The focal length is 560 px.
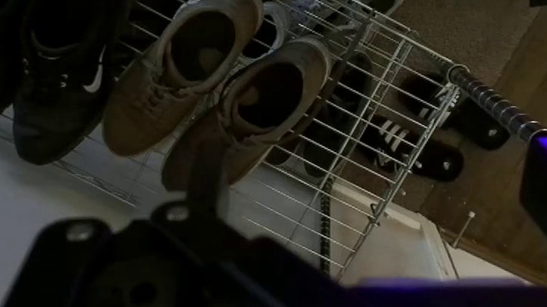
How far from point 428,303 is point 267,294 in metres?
0.028

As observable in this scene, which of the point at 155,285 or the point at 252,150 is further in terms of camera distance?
the point at 252,150

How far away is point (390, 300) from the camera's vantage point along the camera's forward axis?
9.6cm

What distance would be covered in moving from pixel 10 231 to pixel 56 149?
120 mm

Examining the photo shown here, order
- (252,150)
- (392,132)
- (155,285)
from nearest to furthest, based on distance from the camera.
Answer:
(155,285)
(252,150)
(392,132)

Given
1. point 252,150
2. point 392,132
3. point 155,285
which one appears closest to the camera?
point 155,285

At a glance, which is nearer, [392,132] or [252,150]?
[252,150]

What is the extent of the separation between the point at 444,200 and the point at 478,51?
0.414 metres

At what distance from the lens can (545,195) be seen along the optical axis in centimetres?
15.1

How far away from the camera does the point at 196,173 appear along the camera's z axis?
13.9 cm

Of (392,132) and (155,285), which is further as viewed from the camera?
(392,132)

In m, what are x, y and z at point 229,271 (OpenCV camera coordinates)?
(-0.007, 0.019, 0.092)

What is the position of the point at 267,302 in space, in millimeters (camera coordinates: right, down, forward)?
(-1, 22, 86)

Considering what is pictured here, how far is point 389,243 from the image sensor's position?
1.256m

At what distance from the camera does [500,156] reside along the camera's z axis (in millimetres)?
1454

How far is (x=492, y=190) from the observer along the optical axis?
1.488 metres

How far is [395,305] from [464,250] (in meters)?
1.533

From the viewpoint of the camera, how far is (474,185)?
4.890 ft

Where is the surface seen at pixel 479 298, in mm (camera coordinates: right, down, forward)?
(35, 25, 97)

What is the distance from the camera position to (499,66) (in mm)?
1358

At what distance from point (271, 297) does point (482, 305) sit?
3.6 centimetres

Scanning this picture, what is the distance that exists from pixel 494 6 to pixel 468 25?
2.83 inches

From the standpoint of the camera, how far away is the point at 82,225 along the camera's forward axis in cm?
11.1
